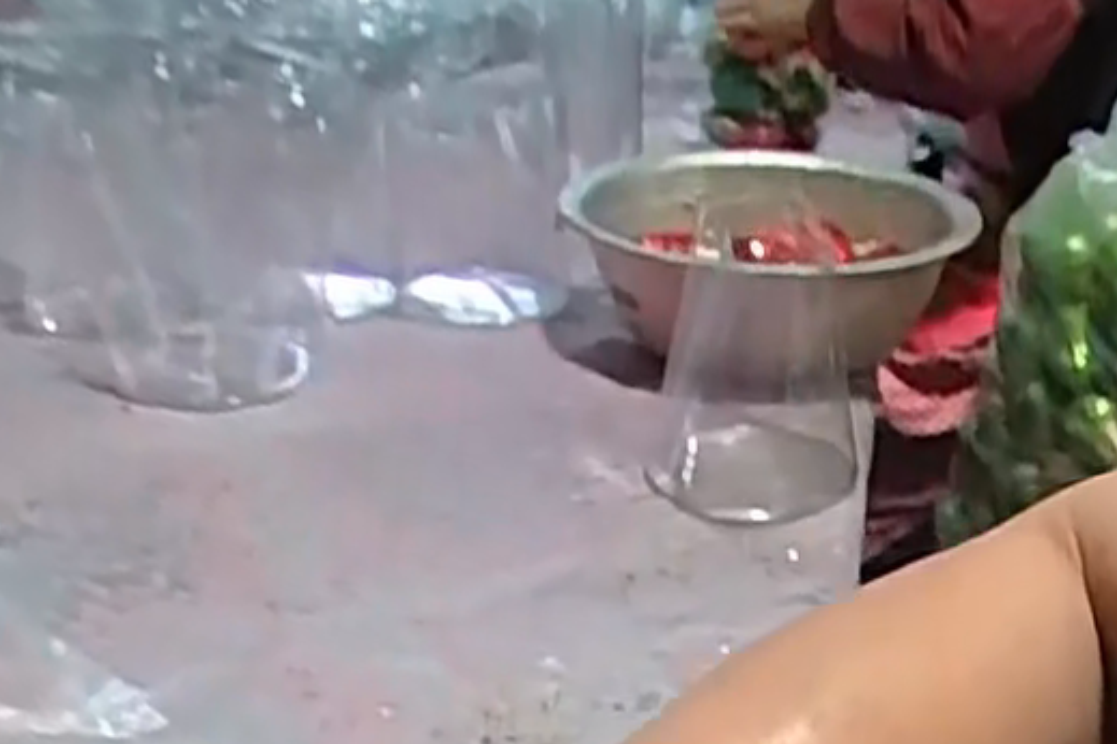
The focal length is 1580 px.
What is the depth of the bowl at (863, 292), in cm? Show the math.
Endpoints: (558, 199), (976, 240)
Real span ≈ 30.4 cm
Apparent span = √((976 − 558)² + (240 − 199)²) = 420 px
Distance = focal length × real span ÷ apparent span = 1580 × 30.4 ÷ 420 = 114.4 cm
